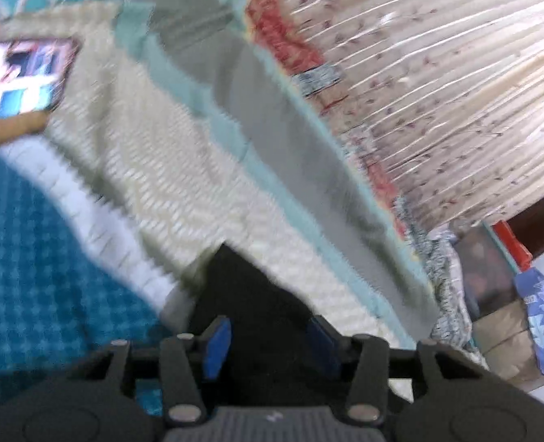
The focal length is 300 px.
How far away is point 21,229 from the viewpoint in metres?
0.145

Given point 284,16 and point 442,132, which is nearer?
point 284,16

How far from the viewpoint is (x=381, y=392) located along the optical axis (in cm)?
6.1

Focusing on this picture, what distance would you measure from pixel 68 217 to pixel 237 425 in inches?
7.70

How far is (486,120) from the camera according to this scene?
1293 millimetres

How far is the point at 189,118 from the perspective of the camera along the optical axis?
0.440 m

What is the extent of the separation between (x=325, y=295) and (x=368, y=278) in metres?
0.306

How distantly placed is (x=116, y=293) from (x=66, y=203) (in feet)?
0.260

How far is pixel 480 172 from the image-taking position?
1.469m

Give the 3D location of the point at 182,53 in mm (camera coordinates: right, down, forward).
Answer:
(-176, -339, 519)

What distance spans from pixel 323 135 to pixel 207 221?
1.725 ft

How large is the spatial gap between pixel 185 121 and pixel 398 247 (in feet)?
2.443

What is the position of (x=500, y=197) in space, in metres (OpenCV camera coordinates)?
(1.454, -0.195, 1.528)

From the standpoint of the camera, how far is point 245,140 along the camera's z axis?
559 millimetres

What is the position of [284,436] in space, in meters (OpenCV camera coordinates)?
(0.002, 0.041, 0.048)

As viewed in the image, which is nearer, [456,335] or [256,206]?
[256,206]

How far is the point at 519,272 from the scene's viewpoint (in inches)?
44.44

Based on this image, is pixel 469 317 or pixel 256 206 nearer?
pixel 256 206

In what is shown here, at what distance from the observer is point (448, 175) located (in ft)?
4.996

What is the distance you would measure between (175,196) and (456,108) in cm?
156.2

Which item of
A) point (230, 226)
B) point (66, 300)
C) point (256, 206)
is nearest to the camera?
point (66, 300)

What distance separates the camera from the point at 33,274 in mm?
139

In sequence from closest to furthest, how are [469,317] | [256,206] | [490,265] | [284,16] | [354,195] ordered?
[256,206]
[354,195]
[284,16]
[469,317]
[490,265]
